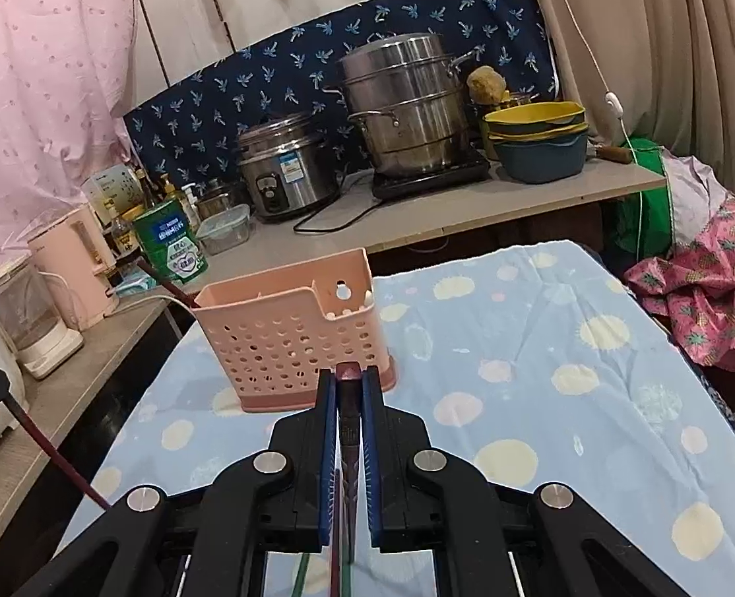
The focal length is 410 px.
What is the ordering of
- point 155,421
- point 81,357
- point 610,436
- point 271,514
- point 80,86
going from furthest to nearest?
point 80,86 > point 81,357 > point 155,421 > point 610,436 > point 271,514

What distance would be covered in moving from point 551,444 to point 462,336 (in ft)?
0.639

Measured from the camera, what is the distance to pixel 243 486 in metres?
0.069

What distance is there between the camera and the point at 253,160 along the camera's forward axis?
3.262ft

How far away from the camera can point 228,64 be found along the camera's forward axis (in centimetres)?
110.0

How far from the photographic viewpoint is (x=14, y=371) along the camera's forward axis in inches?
18.91

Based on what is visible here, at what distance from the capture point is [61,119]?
899 millimetres

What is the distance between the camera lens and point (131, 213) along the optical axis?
3.757 feet

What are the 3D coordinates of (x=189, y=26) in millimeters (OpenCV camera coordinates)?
(-628, -963, 1115)

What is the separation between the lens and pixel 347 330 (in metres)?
0.404

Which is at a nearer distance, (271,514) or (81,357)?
(271,514)

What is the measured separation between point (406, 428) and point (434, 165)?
0.891 meters

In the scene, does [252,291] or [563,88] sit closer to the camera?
[252,291]

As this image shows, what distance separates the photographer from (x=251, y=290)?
44.6 centimetres

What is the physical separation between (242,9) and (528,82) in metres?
0.967

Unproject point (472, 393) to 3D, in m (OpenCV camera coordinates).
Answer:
(0.106, 0.096, 0.395)

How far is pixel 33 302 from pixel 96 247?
0.714 ft
